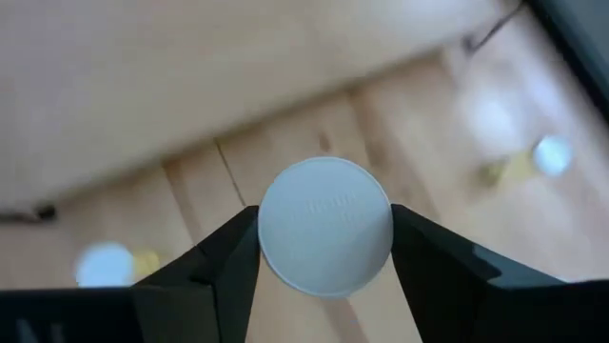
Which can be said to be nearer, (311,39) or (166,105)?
(166,105)

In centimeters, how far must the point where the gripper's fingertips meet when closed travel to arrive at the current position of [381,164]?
17.2

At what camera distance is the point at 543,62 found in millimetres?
325

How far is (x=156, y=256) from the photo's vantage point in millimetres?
225

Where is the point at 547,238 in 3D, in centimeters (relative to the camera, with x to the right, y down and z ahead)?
(22.0, 6.2, 27.6)

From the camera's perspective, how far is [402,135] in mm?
279

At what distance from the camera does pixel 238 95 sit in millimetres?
216

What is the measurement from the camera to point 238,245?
76 millimetres

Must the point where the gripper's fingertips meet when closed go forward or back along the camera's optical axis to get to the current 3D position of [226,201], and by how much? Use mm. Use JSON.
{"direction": "forward", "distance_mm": 133}

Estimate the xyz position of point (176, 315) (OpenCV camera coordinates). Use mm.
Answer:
(-19, 22, 46)

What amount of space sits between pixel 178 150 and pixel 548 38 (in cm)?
38.7

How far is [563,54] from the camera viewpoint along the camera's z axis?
322 millimetres

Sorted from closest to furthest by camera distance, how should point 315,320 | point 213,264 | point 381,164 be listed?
point 213,264, point 315,320, point 381,164

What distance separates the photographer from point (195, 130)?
206 millimetres

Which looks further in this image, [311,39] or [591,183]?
[591,183]

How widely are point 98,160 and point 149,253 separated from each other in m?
0.08

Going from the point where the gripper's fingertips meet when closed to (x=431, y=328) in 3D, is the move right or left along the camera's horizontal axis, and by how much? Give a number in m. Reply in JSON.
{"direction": "right", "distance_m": 0.023}

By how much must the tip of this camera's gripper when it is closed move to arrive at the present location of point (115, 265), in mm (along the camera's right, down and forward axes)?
(-110, 33, 56)

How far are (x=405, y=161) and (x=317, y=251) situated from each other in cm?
19.8

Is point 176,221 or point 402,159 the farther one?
point 402,159

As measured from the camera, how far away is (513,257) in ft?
0.87

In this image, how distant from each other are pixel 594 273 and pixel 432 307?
0.30m

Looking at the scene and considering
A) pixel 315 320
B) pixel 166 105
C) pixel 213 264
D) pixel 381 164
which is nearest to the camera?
pixel 213 264

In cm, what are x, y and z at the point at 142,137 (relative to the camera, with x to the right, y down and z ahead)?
(-10.3, -2.0, 20.0)

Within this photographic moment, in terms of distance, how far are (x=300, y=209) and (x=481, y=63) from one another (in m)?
0.30

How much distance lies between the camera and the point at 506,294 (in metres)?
0.06

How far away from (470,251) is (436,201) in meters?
0.21
